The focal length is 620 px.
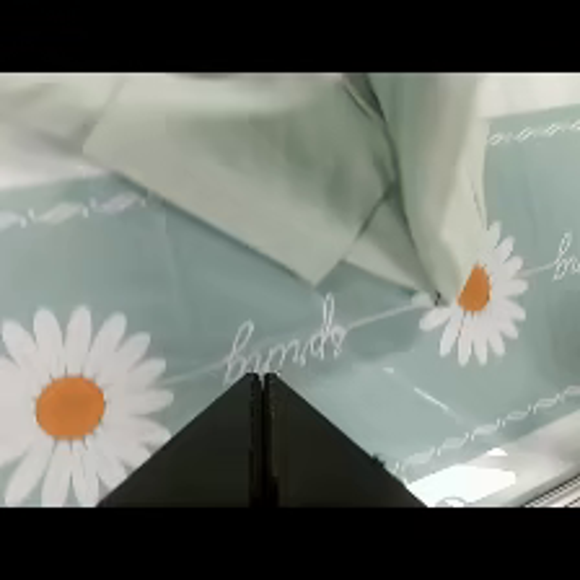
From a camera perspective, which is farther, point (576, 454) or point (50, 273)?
point (576, 454)

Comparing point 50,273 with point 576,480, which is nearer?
point 50,273

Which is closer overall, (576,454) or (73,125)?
(73,125)

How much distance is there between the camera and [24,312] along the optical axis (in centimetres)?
34.0

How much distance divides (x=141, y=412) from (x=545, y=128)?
0.403m

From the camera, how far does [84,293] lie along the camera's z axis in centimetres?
35.5

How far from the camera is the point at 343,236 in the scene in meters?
0.434

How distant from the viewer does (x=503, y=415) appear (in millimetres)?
495

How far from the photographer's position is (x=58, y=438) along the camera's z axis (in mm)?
345

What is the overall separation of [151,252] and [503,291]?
0.945 ft

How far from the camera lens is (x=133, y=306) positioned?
14.44 inches

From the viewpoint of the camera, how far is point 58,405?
1.133 ft

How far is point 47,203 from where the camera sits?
1.143ft

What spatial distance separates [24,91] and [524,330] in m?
0.405

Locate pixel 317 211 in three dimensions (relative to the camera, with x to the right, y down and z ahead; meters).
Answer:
(0.032, -0.061, 0.425)

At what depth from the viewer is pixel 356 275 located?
437 millimetres

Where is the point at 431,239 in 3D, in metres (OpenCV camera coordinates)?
(0.121, -0.046, 0.468)

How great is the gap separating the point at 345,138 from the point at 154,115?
0.451 ft

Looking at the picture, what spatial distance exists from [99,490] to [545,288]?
1.262ft

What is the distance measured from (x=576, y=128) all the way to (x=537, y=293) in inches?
5.97

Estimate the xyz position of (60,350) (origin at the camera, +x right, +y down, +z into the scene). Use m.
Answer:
(-0.117, 0.028, 0.347)
